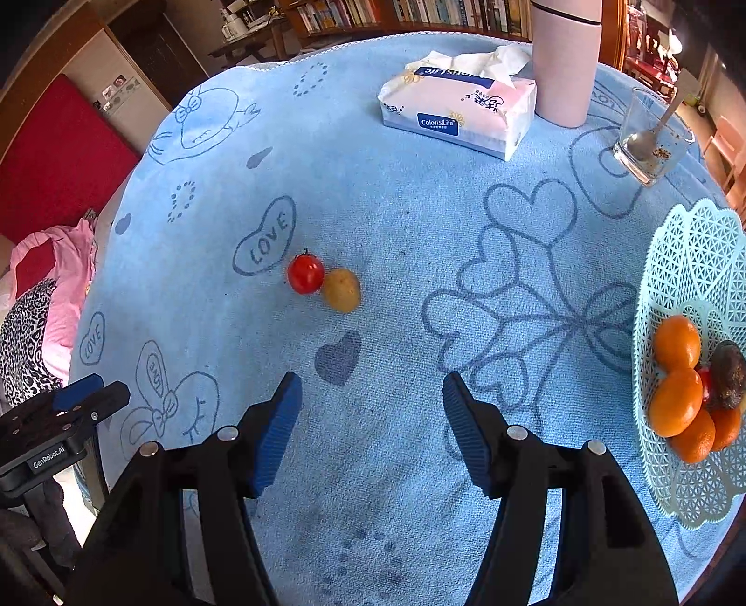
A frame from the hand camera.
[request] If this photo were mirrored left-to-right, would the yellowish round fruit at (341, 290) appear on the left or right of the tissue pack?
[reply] right
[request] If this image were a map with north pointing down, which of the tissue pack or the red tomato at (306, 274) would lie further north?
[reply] the red tomato
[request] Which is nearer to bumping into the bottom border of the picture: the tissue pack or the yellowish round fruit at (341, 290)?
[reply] the yellowish round fruit
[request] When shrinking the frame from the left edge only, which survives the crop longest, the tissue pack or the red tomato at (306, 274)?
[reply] the tissue pack
